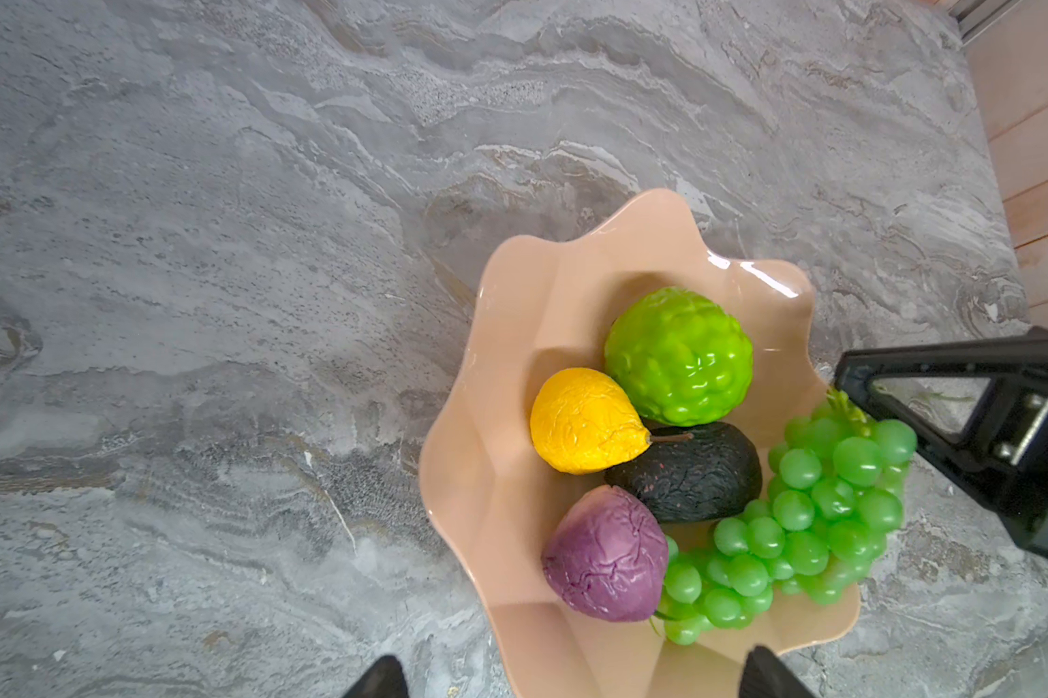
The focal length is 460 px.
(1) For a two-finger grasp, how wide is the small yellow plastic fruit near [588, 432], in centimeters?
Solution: That'd be about 5.1 cm.
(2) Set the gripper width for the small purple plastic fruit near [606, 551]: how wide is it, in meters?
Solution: Something like 0.053 m.
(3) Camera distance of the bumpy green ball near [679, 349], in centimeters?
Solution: It's 21.6 cm away.
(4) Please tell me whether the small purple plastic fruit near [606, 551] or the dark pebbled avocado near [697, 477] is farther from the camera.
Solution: The dark pebbled avocado is further.
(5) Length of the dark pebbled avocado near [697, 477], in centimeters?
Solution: Estimated 8.5 cm.
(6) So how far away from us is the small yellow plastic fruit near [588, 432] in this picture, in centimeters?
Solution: Close to 21.7 cm.
